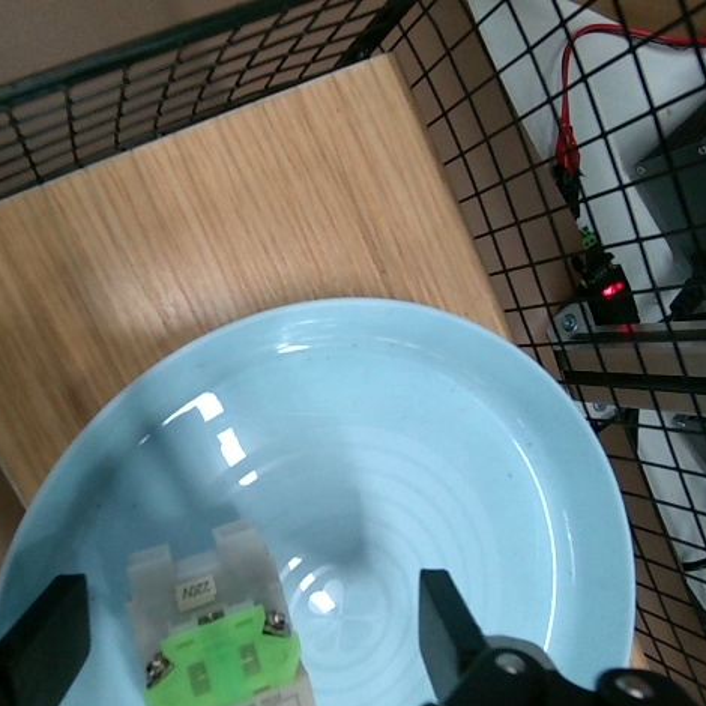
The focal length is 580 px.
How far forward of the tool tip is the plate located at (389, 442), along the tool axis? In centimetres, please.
I'd say 1.7 cm.
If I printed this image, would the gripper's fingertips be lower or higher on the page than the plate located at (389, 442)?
In the image, the gripper's fingertips appear lower than the plate located at (389, 442).
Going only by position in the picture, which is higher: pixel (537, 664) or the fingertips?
The fingertips are higher in the picture.
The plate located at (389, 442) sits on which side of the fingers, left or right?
That's right.
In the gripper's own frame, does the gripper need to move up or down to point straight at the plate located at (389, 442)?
You'd move up.
